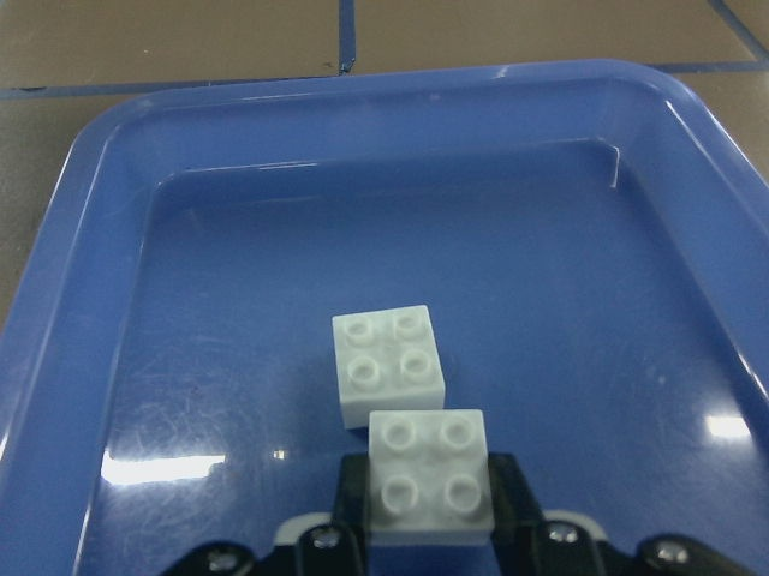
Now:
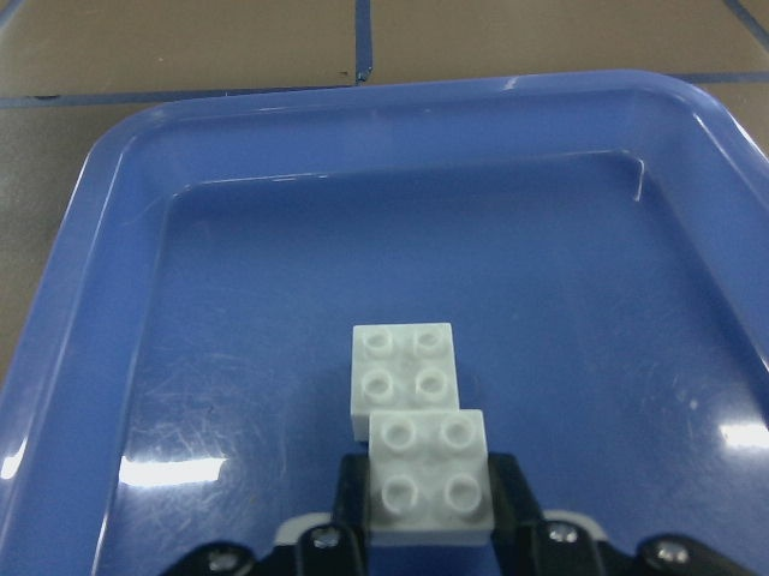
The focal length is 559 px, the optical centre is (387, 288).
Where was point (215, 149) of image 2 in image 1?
[199, 138]
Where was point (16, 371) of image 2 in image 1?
[2, 352]
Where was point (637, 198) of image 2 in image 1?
[613, 185]
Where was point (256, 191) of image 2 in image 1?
[240, 179]
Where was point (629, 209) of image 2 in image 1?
[605, 196]
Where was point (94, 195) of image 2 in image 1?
[79, 182]
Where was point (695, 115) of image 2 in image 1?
[667, 103]
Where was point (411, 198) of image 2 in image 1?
[393, 186]
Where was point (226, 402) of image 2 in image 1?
[210, 383]
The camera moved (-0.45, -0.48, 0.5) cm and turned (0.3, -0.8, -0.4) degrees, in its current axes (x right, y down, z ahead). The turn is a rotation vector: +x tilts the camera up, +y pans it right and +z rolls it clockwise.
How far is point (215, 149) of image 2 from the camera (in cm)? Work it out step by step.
In image 1: (199, 138)
Lens distortion: small
Corrected for the turn = (199, 138) rotated by (-0.3, 0.8, 0.4) degrees = (209, 141)
Shift in y = 141 - 149 = -8 px, too small to triangulate
Depth ≈ 25.0 cm
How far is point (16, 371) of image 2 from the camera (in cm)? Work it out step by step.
In image 1: (2, 352)
Lens distortion: small
Corrected for the turn = (2, 352) rotated by (-0.3, 0.8, 0.4) degrees = (13, 352)
Shift in y = 352 - 371 = -19 px
Pixels from centre = 352 - 288 = 64 px
Depth = (focal length · move down - pixels from centre · move ahead) / shift = (559 · (-0.48) - 64 · 0.5) / (-19) = (-268.32 - 32) / (-19) = -300.32 / (-19) = 15.8 cm
